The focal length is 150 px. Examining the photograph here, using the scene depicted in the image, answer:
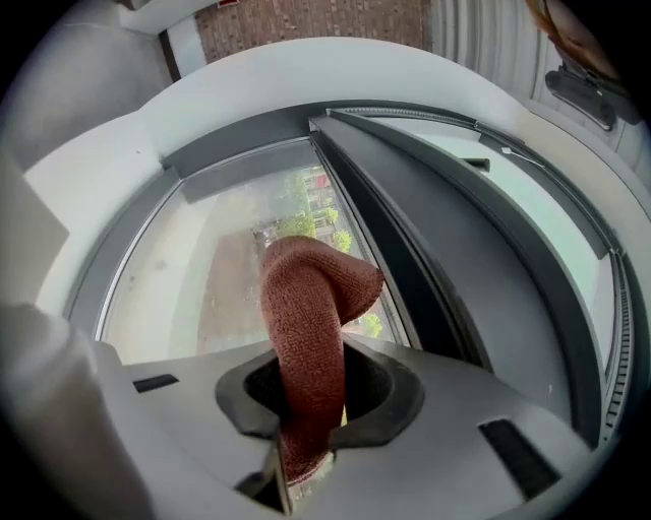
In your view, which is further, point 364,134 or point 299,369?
point 364,134

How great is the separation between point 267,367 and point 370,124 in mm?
322

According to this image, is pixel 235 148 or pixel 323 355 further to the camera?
pixel 235 148

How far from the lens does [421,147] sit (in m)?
0.126

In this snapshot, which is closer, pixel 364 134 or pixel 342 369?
pixel 342 369

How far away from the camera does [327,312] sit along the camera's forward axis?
7.4 cm

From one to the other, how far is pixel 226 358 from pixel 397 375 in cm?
8.1

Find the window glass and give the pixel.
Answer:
[194,265]

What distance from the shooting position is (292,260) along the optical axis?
77 millimetres

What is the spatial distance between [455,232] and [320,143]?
39.9cm

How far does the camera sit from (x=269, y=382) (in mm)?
63

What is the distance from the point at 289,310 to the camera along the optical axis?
69 millimetres

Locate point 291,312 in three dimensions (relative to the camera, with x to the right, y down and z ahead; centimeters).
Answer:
(-1.6, 2.7, 6.9)

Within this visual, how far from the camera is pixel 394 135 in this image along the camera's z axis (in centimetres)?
16.1

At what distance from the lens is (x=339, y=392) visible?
2.55 inches

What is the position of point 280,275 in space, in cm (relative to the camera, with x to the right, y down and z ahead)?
(-2.2, 1.0, 7.4)

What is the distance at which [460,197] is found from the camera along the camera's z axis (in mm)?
97

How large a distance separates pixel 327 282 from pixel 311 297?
0.041 feet
